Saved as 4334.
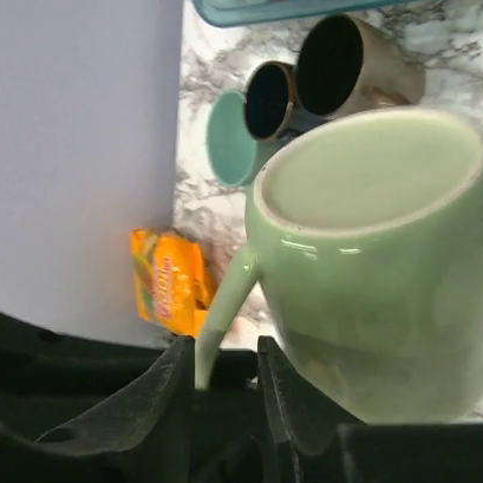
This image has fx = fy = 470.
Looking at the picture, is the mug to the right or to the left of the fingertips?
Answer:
right
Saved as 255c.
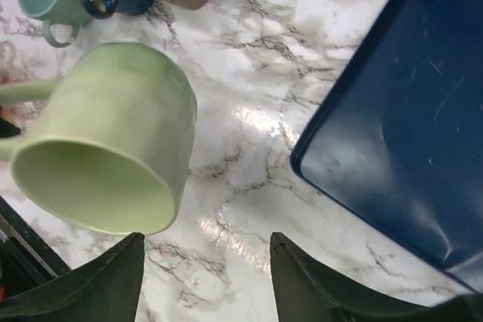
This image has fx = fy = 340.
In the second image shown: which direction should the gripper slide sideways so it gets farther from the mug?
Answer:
right
